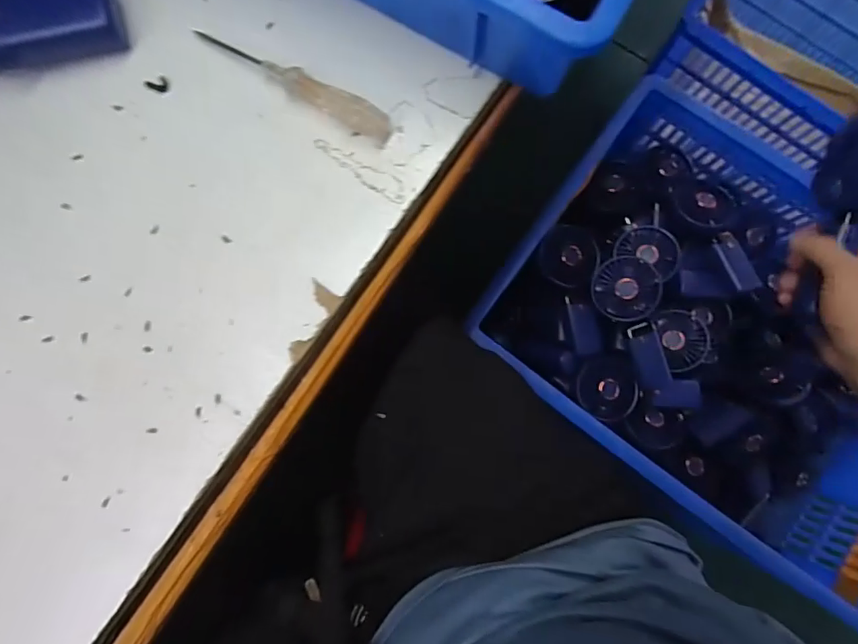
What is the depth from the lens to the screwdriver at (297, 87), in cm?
31.7
